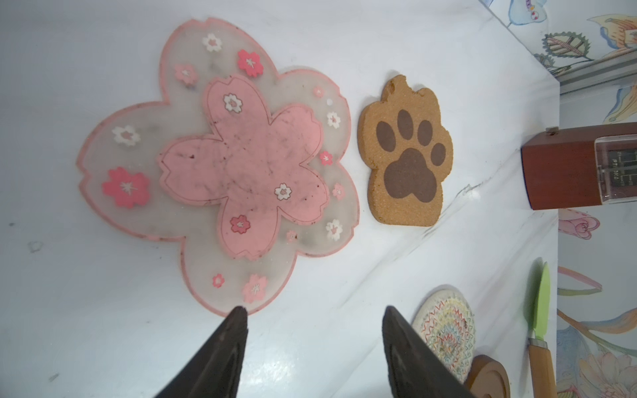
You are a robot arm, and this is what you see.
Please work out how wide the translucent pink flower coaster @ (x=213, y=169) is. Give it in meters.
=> 0.133 meters
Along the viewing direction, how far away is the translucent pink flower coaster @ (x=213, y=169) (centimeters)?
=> 12.4 centimeters
